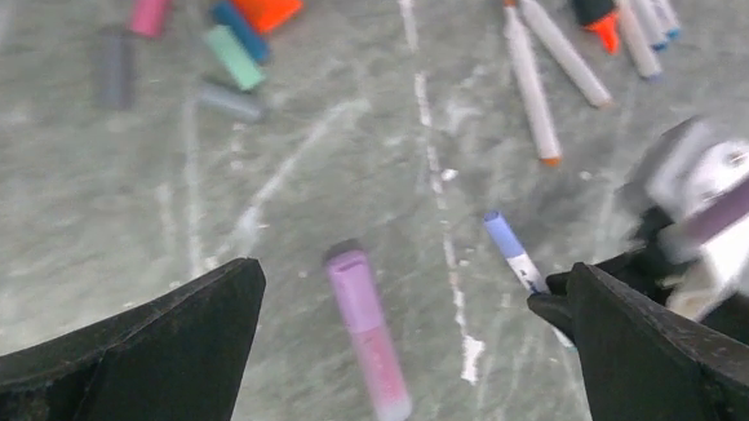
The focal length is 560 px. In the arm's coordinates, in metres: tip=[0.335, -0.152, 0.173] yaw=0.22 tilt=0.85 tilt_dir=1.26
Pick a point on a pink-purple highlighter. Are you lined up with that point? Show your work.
Pink-purple highlighter: pixel (348, 267)
Spot straight below the gripper: (267, 187)
Offset right in the picture ≈ 0.039 m
Offset up in the picture ≈ -0.046 m
Picture right, in the arm's axes = (cos(yaw), sin(yaw)) = (cos(0.22), sin(0.22)) = (0.976, 0.218)
Picture up, in the arm's axes = (-sin(yaw), cos(yaw)) = (-0.218, 0.976)
Move = offset right * picture right + offset up * picture up = 0.039 * (0.976, 0.218) + (-0.046) * (-0.218, 0.976) = (0.048, -0.036) m
New position = tip + move = (0.335, -0.152) + (0.048, -0.036) = (0.383, -0.188) m
Distance to move = sqrt(0.048^2 + (-0.036)^2) = 0.060 m
Lined up (within 0.02 m)? 0.060 >= 0.02, so no
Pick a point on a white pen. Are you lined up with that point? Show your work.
White pen: pixel (527, 74)
Spot straight below the gripper: (267, 187)
Offset right in the picture ≈ 0.161 m
Offset up in the picture ≈ 0.062 m
Picture right, in the arm's axes = (cos(yaw), sin(yaw)) = (cos(0.22), sin(0.22)) = (0.976, 0.218)
Picture up, in the arm's axes = (-sin(yaw), cos(yaw)) = (-0.218, 0.976)
Move = offset right * picture right + offset up * picture up = 0.161 * (0.976, 0.218) + 0.062 * (-0.218, 0.976) = (0.144, 0.096) m
New position = tip + move = (0.335, -0.152) + (0.144, 0.096) = (0.479, -0.056) m
Distance to move = sqrt(0.144^2 + 0.096^2) = 0.173 m
Lined up (within 0.02 m)? 0.173 >= 0.02, so no
